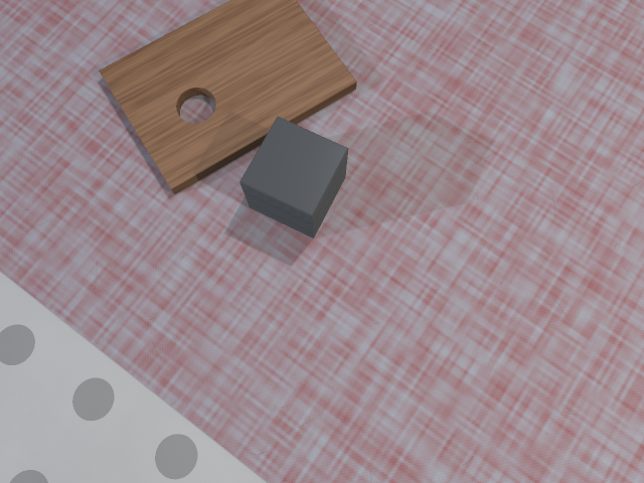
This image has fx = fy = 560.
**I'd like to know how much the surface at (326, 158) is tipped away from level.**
0°.

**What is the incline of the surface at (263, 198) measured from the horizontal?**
89°.

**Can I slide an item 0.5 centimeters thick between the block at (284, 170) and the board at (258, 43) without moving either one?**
Yep.

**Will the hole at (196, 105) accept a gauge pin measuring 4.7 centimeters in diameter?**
Nope.

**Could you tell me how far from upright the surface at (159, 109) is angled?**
90°.

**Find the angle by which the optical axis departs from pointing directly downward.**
15°.

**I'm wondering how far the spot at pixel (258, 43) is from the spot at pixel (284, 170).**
10.5 centimeters.

